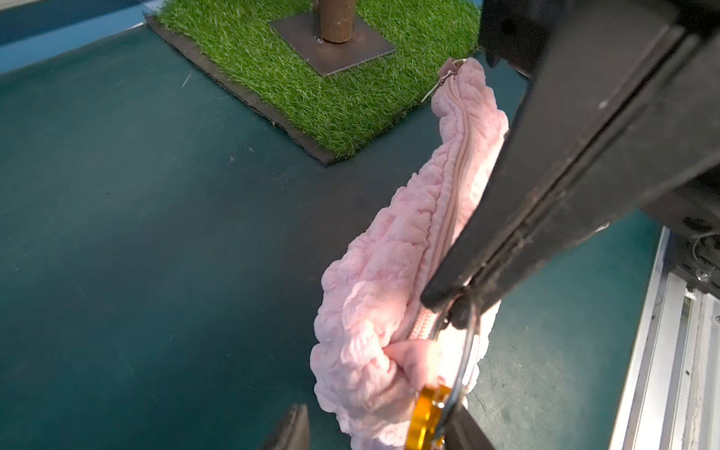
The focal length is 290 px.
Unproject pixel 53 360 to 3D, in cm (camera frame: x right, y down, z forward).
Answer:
(-22.0, 9.1, 22.0)

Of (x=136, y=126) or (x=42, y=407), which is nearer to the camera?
(x=42, y=407)

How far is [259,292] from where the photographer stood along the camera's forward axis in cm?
25.9

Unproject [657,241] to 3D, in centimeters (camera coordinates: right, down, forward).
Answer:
(36.9, 1.9, 34.2)

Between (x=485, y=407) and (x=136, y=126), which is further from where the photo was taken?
(x=136, y=126)

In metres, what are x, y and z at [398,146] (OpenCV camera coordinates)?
(0.048, -0.089, 0.364)

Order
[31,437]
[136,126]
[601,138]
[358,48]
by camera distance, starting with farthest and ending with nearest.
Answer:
[358,48] → [136,126] → [31,437] → [601,138]

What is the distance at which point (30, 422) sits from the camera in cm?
20.1

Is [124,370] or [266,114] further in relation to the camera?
[266,114]

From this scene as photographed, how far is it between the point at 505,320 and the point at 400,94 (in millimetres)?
291

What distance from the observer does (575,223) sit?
66mm

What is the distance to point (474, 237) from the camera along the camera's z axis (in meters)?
0.077

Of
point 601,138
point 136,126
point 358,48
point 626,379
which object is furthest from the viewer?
point 358,48

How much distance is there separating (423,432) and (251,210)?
0.260 meters

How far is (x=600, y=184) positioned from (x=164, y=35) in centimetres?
50.3

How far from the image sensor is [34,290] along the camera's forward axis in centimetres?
24.1

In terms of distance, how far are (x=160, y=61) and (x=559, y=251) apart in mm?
467

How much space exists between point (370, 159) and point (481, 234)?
0.925 feet

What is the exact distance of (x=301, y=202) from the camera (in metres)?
0.308

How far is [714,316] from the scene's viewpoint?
0.301 meters

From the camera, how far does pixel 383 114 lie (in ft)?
1.234

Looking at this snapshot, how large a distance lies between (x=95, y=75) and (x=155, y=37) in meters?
0.086

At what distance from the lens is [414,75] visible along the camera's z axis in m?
0.423
